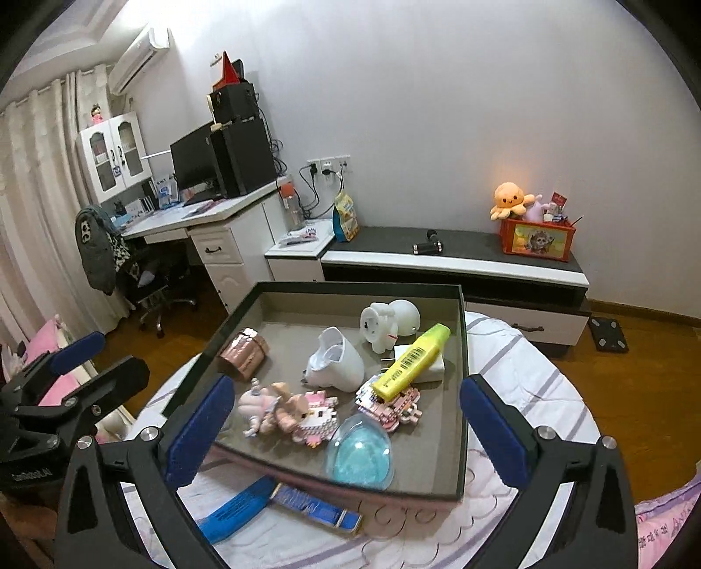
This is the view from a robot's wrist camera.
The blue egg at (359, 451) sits 8.3 inches from the camera.
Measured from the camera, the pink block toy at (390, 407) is 8.9 inches away.
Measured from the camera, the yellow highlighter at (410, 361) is 9.6 inches away.
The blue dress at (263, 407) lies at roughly 9.1 inches from the camera.
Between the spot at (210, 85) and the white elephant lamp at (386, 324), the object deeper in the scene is the spot at (210, 85).
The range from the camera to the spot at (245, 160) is 43.3 inches.
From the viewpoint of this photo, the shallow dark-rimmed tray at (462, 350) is 9.2 inches away.
